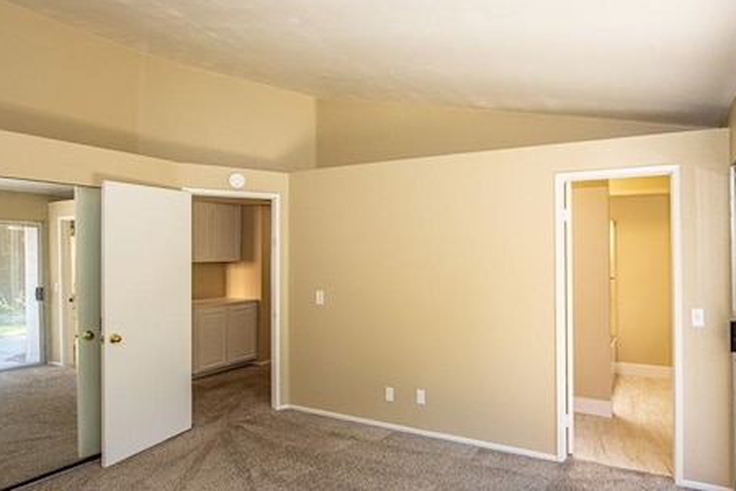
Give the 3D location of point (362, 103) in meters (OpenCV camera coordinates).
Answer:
(-0.05, -1.56, 5.23)

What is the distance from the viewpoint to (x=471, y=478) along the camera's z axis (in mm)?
3136

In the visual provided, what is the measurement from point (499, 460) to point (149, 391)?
2.84 m

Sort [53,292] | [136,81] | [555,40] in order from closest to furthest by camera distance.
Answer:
[555,40] → [53,292] → [136,81]

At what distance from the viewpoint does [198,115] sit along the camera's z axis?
4.78 meters

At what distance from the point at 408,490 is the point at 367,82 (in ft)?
11.0

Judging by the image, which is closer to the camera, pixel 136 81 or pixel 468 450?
pixel 468 450

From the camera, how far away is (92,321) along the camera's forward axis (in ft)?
11.9

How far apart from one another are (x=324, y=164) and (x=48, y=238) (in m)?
2.84

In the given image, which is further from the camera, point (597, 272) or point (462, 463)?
point (597, 272)

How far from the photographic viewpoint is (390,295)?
4.18 meters

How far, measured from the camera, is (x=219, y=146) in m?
4.91

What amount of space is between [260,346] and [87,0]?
4.72 m

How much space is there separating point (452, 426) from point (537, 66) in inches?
111

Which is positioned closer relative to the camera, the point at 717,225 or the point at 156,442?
the point at 717,225

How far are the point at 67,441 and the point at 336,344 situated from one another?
7.28 feet

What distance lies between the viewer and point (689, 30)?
215cm

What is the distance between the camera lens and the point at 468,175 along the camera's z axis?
12.5 feet

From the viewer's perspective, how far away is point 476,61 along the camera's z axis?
312 cm

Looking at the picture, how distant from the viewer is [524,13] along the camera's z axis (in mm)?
2284

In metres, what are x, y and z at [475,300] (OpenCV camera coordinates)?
(0.89, 0.46, 3.76)

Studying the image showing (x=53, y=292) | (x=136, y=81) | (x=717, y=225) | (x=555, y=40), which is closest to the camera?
(x=555, y=40)

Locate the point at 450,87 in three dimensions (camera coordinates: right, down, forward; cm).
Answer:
(70, -131, 392)
